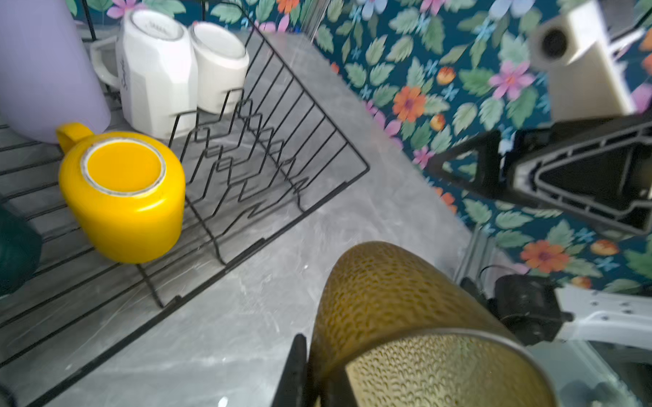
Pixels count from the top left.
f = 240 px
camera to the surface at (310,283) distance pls 0.350 metres
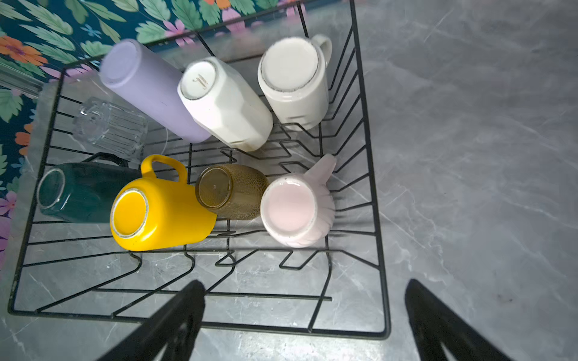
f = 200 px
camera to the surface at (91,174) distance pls 0.259 metres
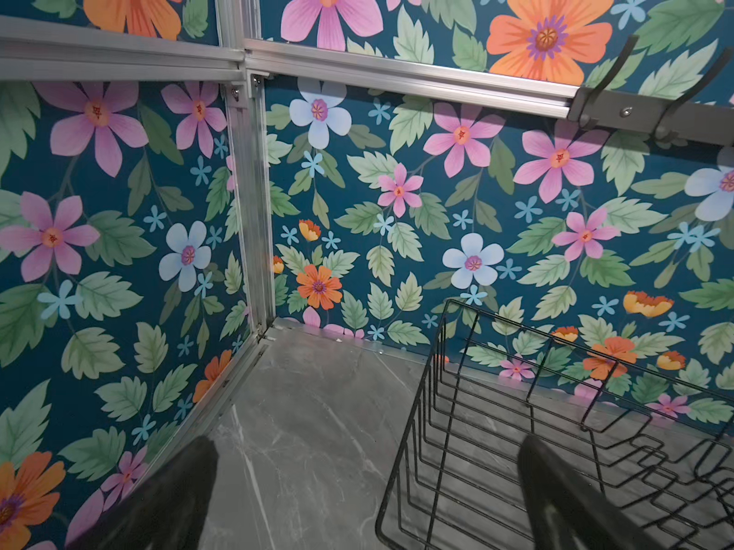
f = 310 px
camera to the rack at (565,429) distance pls 0.462 metres
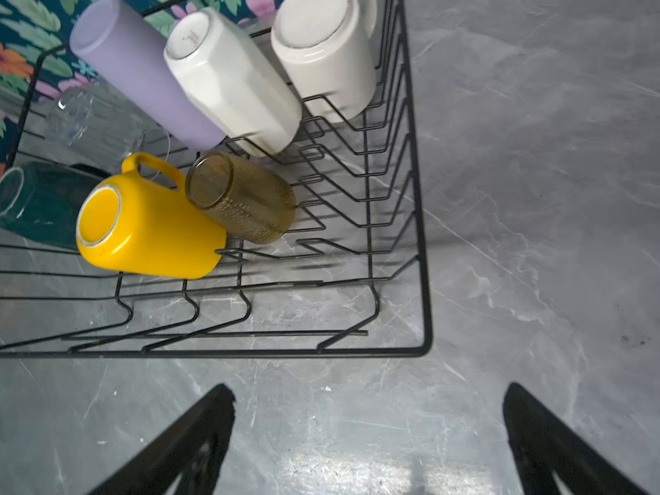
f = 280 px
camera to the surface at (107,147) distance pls 0.353 metres
